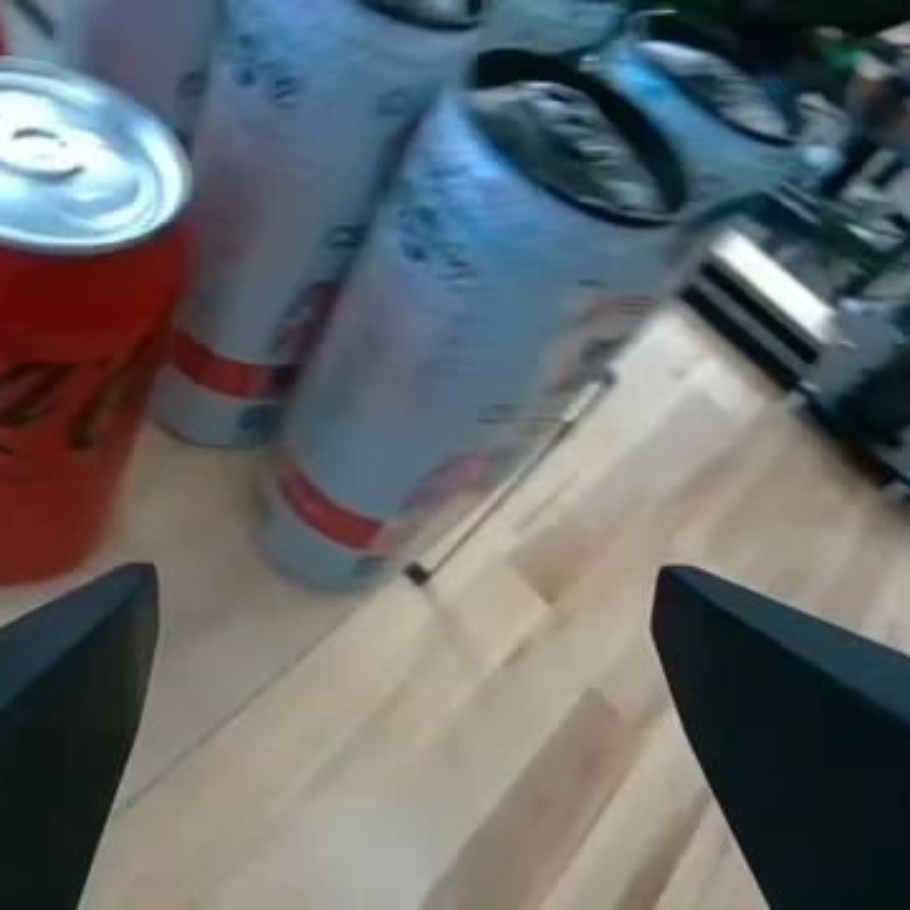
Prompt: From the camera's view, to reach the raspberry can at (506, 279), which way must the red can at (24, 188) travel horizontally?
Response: Right

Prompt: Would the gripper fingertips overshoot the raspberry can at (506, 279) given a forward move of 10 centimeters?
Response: Yes

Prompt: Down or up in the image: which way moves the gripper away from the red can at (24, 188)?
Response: Down

